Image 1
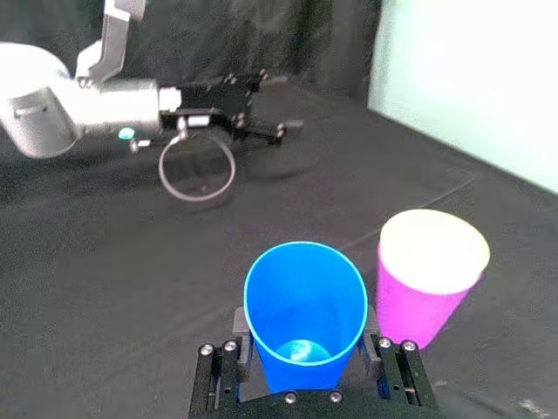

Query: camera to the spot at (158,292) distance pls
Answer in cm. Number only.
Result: 30.8
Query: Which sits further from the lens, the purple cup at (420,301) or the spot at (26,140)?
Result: spot at (26,140)
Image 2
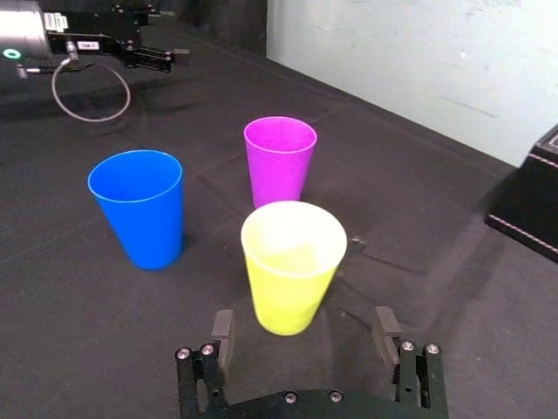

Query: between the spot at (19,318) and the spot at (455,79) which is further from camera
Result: spot at (455,79)
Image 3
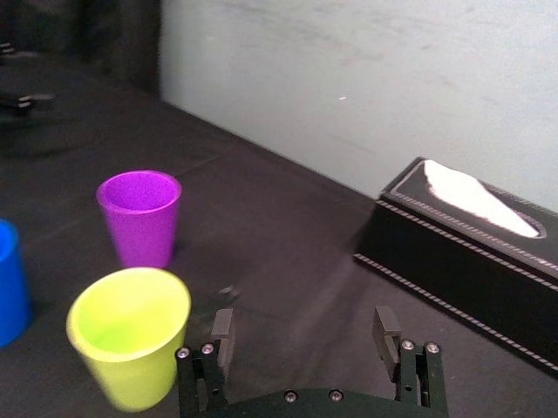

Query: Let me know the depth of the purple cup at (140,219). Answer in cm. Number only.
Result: 27.2
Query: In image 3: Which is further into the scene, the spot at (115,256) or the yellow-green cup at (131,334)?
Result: spot at (115,256)
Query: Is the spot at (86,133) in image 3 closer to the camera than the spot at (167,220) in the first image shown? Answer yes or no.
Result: no
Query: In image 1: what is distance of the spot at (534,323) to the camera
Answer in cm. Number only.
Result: 27.6
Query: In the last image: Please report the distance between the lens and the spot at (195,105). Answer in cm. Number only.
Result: 101.8
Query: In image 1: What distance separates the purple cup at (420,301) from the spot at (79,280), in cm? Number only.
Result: 29.5
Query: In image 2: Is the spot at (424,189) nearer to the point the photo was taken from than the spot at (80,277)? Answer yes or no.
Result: no
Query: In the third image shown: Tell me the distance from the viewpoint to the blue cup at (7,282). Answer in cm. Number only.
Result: 22.2
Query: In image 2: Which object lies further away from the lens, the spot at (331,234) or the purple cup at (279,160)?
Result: purple cup at (279,160)
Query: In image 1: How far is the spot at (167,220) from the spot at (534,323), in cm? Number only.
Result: 36.2
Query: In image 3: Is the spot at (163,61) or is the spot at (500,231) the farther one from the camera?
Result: spot at (163,61)
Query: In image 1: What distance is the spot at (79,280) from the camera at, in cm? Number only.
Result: 31.9
